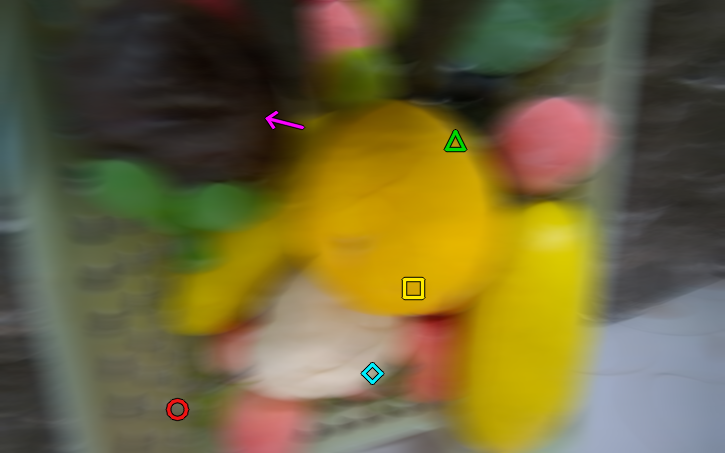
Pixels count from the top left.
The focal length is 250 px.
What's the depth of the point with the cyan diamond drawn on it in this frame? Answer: 11.6 cm
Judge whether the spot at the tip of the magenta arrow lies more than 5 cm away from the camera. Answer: yep
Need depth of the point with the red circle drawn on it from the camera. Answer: 11.6 cm
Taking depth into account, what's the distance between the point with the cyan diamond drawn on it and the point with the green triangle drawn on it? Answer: 9.9 cm
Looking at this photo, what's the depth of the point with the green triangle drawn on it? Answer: 8.0 cm
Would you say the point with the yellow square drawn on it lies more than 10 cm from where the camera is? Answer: nope
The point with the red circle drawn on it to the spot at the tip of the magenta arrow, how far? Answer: 12.8 cm
